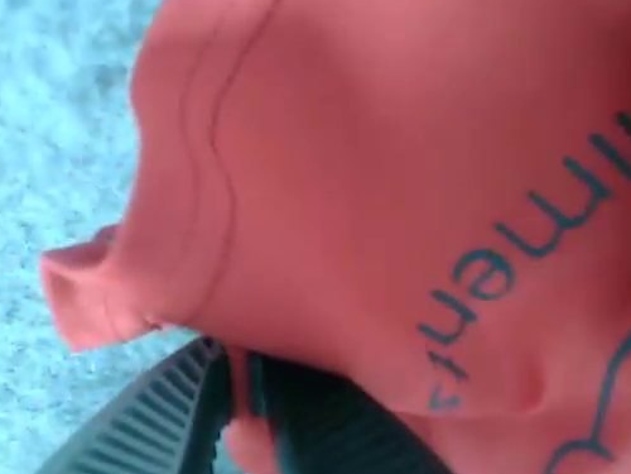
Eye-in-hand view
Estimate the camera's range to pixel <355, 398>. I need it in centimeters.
about 10.8 centimeters
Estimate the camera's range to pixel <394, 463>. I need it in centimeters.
about 9.0 centimeters
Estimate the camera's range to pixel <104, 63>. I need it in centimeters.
about 10.6 centimeters
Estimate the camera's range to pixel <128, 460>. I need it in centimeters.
about 8.7 centimeters
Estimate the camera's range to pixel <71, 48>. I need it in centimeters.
about 10.5 centimeters
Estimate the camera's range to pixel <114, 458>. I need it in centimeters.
about 8.7 centimeters
